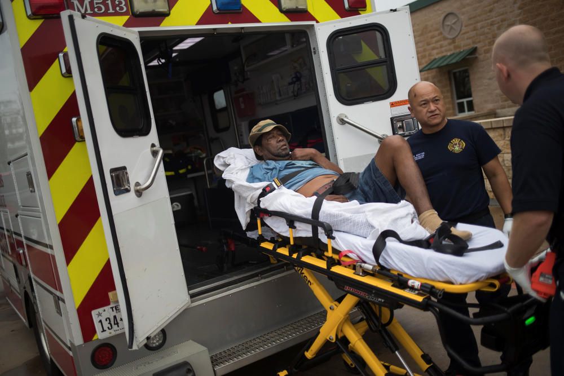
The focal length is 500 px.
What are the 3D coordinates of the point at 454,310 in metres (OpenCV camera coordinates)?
(0.74, 0.52, 2.14)

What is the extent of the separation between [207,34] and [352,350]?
2.34 metres

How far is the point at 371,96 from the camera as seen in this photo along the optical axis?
4020mm

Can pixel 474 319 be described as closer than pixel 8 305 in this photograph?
Yes

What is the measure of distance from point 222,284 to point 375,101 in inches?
73.7

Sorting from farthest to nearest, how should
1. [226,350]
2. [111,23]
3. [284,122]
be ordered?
[284,122], [226,350], [111,23]

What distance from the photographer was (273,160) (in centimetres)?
405

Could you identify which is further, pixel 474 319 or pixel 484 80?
pixel 484 80

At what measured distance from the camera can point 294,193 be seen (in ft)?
10.8

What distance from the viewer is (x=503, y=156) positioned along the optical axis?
289 inches

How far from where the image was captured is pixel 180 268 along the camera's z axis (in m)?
3.09

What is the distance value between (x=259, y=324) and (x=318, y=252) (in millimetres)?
808

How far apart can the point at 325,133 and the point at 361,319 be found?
57.9 inches

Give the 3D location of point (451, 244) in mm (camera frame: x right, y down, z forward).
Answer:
(778, 261, 2309)

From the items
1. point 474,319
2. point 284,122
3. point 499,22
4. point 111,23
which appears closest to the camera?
point 474,319

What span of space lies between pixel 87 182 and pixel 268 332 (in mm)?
1590

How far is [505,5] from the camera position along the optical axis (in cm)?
1011

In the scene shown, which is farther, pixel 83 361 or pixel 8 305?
pixel 8 305

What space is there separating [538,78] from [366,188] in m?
1.57

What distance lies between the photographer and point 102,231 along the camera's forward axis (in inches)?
117

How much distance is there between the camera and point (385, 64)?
4008 millimetres

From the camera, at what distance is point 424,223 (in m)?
2.75

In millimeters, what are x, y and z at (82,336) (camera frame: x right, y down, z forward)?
(-1148, 857, 2896)
